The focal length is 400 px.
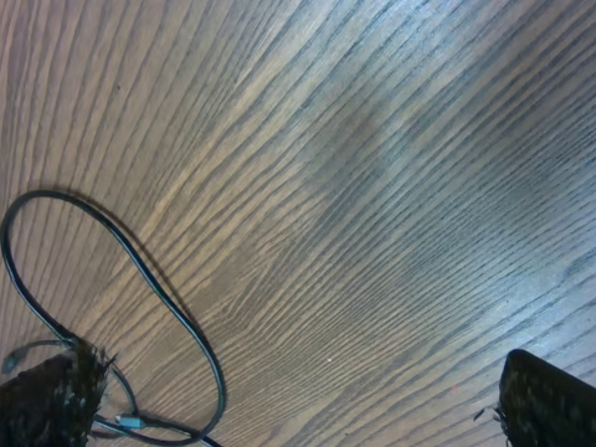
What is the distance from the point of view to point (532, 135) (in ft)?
0.525

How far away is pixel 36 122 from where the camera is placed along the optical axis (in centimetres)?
25.3

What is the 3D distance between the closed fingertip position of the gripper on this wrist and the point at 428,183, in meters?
0.118

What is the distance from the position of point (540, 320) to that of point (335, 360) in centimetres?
11.7

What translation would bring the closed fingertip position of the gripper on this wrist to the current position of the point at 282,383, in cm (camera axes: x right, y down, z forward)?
(-1.2, 7.5, 18.1)

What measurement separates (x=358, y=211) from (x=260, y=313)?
98 mm

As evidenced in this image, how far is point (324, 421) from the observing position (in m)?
0.278

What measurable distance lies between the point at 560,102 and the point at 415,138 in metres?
0.056

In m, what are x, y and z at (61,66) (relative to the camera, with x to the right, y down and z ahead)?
(-0.133, -0.088, 0.228)

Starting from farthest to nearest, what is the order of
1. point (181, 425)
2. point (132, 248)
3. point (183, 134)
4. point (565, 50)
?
point (181, 425)
point (132, 248)
point (183, 134)
point (565, 50)

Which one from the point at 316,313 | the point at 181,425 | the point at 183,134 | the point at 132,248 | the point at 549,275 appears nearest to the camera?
the point at 549,275

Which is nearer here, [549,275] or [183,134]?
[549,275]

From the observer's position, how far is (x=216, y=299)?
26.3 centimetres

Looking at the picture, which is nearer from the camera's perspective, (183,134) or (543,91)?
(543,91)

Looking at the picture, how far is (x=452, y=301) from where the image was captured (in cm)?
20.4

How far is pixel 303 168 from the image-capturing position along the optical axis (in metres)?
0.202

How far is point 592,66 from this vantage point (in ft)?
0.471

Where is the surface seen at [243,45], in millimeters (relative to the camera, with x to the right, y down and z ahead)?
(-25, -83, 186)

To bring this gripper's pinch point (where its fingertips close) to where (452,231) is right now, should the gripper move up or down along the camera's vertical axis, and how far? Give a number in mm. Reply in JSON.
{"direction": "up", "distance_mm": 31}

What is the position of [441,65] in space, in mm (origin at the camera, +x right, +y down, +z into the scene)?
(58, -64, 161)

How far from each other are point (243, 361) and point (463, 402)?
143 mm

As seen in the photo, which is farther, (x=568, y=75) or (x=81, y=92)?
(x=81, y=92)

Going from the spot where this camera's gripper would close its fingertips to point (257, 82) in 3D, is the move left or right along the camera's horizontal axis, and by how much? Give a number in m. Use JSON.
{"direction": "left", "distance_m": 0.021}

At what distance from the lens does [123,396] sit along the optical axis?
356 millimetres

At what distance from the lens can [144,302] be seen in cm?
29.0

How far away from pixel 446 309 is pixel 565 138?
9.8 centimetres

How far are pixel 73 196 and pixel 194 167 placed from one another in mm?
102
